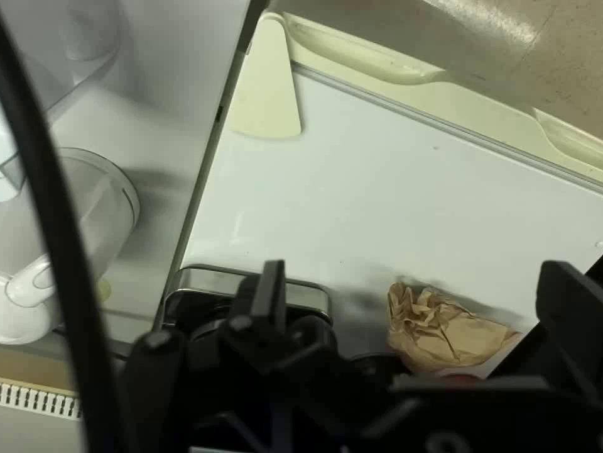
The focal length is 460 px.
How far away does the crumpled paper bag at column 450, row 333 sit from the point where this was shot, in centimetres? ~54.1 cm
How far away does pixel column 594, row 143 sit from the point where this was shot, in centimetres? ~48.1 cm
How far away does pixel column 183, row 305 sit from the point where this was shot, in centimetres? ~56.7 cm
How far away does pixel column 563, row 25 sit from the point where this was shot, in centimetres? ~106.0 cm
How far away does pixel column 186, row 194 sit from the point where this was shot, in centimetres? ~71.4 cm
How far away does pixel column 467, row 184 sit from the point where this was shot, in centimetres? ~50.0 cm
